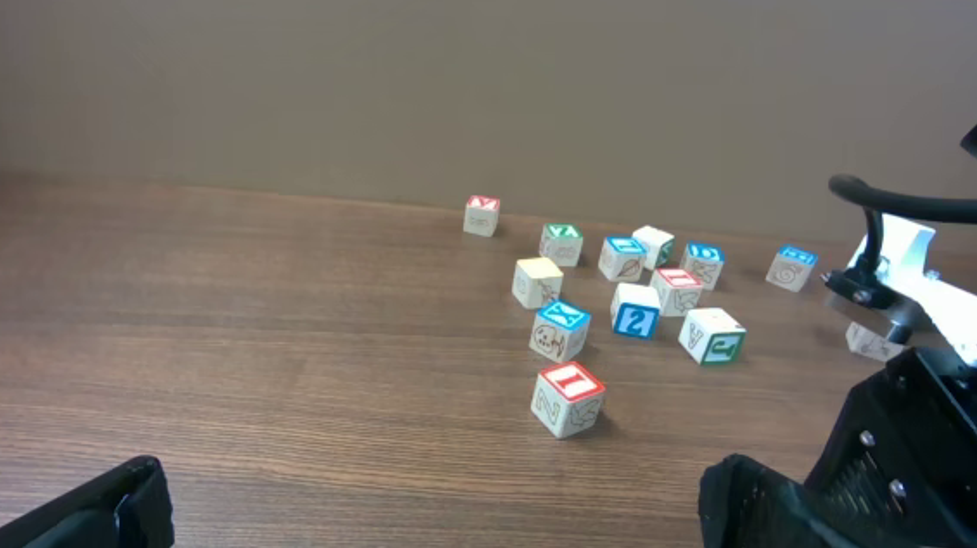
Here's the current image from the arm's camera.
For my lab report, what is the width of the pale cube seen at column 569, row 395 in cm?
Roughly 4.6 cm
How far away from the viewer does the pale cube seen at column 569, row 395 sit in cm?
Roughly 32.7 cm
